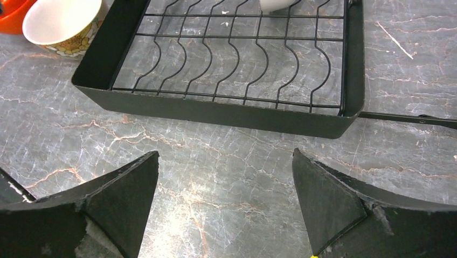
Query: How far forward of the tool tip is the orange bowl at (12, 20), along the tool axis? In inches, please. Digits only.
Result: 10.7
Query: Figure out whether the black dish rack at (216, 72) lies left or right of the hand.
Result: left
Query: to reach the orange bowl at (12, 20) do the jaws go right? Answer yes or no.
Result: no
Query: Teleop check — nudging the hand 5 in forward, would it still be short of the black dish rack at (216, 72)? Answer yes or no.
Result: yes
